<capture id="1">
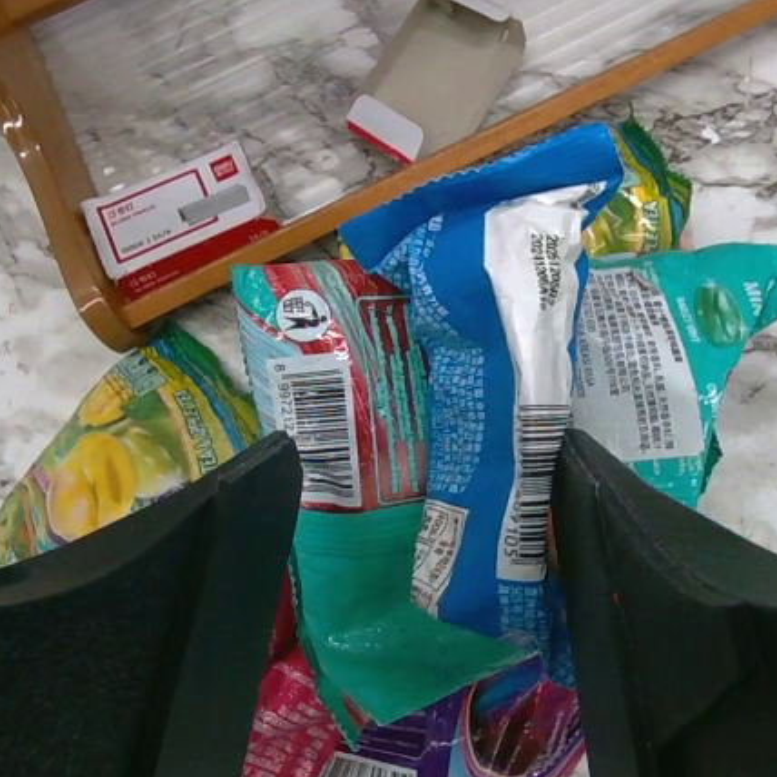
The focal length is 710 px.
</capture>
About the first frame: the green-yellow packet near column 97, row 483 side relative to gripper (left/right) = left
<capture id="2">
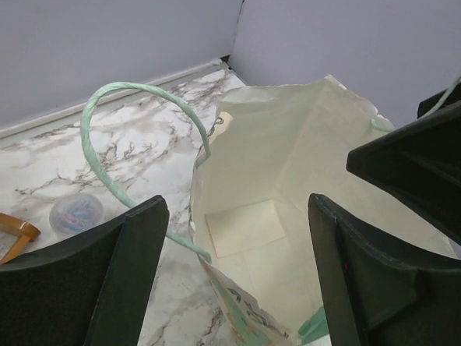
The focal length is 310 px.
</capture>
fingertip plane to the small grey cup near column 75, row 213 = 11 cm
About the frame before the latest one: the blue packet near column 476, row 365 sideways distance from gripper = 1 cm right
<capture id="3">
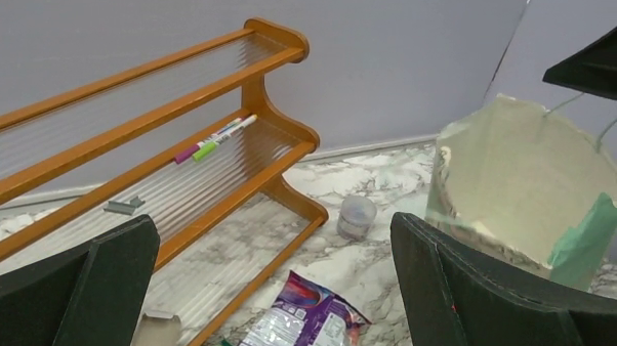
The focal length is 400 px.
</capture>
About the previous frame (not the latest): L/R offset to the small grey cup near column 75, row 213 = 21 cm left
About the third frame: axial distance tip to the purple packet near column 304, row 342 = 7 cm
